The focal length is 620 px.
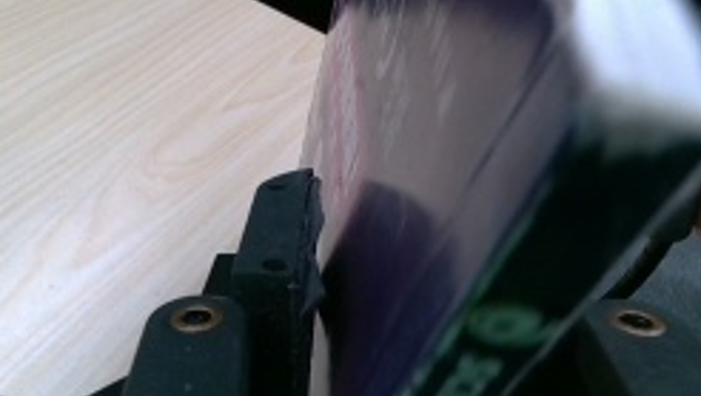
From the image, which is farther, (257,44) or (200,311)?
(257,44)

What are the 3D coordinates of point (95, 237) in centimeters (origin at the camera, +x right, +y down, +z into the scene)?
(-13.7, 2.1, 32.7)

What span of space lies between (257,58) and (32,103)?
0.547 feet

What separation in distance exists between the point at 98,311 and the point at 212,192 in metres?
0.101

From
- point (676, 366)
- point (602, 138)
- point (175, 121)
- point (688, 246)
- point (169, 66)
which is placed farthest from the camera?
point (688, 246)

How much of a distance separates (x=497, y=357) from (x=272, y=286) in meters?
0.037

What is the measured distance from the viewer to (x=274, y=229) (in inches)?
3.65

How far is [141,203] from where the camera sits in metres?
0.351

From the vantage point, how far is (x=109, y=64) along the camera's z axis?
0.429 meters

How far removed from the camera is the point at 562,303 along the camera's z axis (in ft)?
0.157

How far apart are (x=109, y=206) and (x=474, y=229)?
0.329m

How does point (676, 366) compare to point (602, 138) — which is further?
point (676, 366)

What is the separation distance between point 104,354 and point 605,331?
264 mm

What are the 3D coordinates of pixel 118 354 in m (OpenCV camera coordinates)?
(-0.109, 0.074, 0.286)

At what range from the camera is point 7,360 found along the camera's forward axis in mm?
271

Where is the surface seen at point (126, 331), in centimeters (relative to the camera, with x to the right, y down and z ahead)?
(-10.8, 6.5, 29.6)

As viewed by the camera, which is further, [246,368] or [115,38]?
[115,38]

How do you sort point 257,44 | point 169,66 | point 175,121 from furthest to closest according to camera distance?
point 257,44
point 169,66
point 175,121

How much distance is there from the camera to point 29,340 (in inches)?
11.03

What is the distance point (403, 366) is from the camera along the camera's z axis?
0.193ft

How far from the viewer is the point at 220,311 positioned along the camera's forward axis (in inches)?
2.96

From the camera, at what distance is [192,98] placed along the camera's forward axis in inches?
16.76
